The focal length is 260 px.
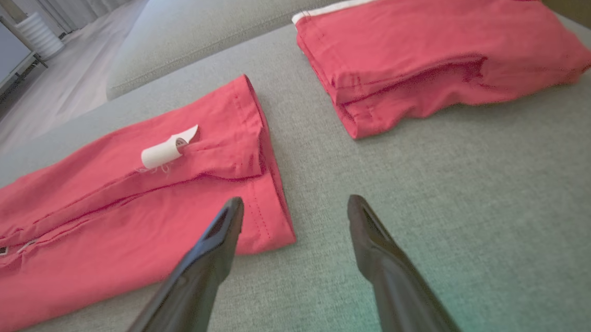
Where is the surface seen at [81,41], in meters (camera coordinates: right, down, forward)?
(-2.114, -1.233, 2.504)

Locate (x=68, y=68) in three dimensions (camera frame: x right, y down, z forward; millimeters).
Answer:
(-1843, -801, 2044)

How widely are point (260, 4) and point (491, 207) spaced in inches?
19.73

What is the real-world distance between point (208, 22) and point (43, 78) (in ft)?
8.45

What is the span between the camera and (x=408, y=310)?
5.9 centimetres

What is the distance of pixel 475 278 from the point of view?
112mm

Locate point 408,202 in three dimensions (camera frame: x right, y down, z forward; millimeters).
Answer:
(62, 20, 141)

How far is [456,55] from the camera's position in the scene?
14.9cm

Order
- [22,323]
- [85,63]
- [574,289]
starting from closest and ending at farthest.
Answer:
[574,289]
[22,323]
[85,63]

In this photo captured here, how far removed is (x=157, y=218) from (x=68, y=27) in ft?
13.92

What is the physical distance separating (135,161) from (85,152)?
0.188 feet

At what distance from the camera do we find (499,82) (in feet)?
0.48

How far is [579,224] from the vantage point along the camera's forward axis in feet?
0.38

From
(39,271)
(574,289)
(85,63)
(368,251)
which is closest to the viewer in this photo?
(368,251)

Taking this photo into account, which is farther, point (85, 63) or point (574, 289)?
point (85, 63)

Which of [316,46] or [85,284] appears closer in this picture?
[85,284]

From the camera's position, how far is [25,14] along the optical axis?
2.40 m

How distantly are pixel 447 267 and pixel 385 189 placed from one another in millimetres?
50

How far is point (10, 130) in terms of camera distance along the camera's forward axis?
62.43 inches

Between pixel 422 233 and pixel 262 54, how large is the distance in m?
0.25

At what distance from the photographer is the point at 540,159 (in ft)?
0.45

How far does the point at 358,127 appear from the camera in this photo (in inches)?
6.61

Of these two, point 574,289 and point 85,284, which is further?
point 85,284
